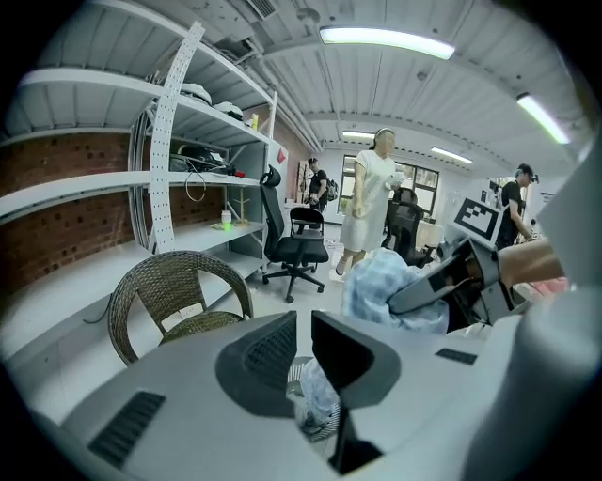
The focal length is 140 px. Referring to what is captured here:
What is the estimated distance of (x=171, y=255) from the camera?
499 millimetres

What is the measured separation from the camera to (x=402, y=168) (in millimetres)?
3894

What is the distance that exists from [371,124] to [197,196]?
3591 millimetres

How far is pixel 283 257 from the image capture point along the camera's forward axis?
1193 millimetres

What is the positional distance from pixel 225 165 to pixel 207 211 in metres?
0.87

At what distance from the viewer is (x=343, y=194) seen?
4738mm

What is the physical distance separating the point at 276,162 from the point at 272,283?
1362 mm

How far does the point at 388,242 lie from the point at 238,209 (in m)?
1.78

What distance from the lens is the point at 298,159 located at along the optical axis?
3623 millimetres

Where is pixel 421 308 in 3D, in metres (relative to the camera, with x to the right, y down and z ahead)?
(0.144, 0.077, 0.127)

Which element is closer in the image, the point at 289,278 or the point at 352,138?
the point at 289,278

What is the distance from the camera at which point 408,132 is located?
2444 millimetres

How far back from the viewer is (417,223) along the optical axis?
1093mm

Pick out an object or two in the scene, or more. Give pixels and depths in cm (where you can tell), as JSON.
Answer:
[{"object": "black office chair", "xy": [295, 245]}, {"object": "basket", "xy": [320, 410]}, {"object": "wicker chair", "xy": [179, 302], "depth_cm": 50.3}, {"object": "cloth", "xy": [389, 291], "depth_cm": 15.6}]

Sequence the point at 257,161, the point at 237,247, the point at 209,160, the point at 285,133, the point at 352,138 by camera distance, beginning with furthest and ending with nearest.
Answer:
the point at 352,138, the point at 285,133, the point at 237,247, the point at 257,161, the point at 209,160

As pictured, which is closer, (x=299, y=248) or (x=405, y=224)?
(x=299, y=248)

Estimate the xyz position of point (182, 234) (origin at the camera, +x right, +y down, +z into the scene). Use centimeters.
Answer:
(-90.9, -7.0, 93.2)

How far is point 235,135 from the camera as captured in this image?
102.5 cm
